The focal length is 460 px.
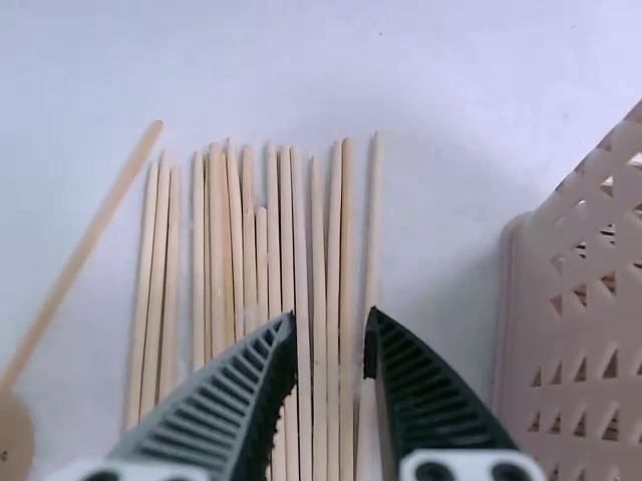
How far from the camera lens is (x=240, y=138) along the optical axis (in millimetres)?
231

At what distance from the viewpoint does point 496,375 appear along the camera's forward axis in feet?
0.675

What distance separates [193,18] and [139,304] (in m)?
0.154

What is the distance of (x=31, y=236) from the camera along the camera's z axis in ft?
0.707

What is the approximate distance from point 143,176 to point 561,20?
0.788 ft

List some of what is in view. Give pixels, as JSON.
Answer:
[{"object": "cream perforated basket", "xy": [582, 332]}]

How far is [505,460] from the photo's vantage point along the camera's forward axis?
0.074m

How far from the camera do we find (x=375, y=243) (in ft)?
0.715

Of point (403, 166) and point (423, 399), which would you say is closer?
point (423, 399)

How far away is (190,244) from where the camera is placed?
0.708 feet

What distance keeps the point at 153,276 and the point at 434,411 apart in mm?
156

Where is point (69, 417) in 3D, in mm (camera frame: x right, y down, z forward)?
(-105, 78, 198)

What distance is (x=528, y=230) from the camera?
0.665 feet

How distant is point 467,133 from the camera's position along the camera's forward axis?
0.235 meters

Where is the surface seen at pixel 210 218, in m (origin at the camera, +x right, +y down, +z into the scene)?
(-0.048, -0.008, 0.216)

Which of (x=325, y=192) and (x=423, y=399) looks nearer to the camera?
(x=423, y=399)

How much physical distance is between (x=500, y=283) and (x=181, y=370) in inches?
6.02

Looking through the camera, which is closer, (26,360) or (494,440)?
(494,440)
